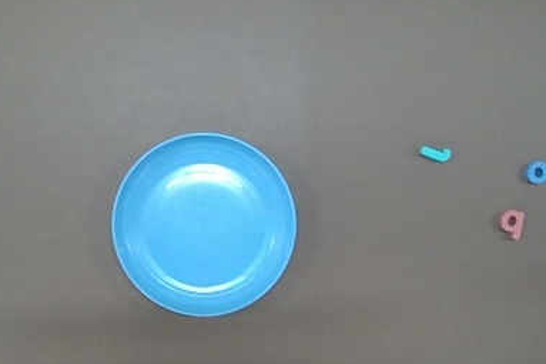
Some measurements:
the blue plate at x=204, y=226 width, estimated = 0.199m
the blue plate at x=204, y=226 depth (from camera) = 0.612m
